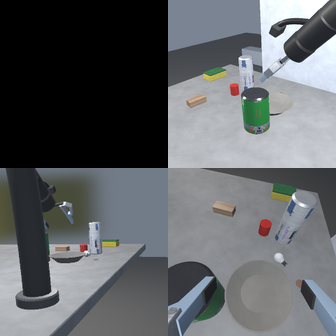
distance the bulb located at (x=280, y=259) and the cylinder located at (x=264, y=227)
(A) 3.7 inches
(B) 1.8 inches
(A) 3.7 inches
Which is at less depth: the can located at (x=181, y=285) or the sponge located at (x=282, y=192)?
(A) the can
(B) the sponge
(A) the can
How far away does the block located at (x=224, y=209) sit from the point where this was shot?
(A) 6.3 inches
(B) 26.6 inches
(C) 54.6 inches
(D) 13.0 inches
(D) 13.0 inches
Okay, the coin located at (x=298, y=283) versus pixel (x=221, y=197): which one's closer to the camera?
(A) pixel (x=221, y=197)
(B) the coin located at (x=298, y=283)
(B) the coin located at (x=298, y=283)
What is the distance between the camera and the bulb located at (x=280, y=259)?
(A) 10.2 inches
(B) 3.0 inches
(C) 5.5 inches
(A) 10.2 inches
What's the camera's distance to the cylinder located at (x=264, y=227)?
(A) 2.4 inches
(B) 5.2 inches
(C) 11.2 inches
(C) 11.2 inches
